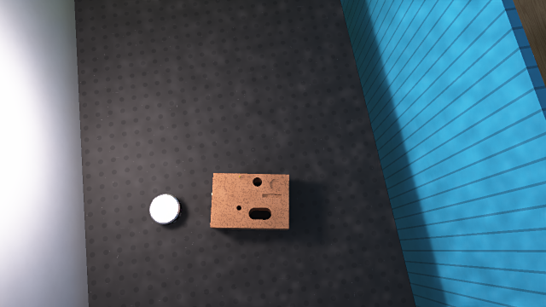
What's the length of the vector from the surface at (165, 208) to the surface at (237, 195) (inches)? About 8.3 inches
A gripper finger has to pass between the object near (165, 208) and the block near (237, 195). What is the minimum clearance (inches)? About 3.7 inches
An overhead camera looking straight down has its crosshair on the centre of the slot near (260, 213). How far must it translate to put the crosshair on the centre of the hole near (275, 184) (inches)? About 3.5 inches
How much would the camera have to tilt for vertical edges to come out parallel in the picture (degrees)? About 76 degrees
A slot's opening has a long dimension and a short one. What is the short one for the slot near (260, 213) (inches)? About 1.3 inches
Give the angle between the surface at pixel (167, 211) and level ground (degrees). About 0 degrees
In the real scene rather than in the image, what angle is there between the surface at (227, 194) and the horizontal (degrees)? About 0 degrees
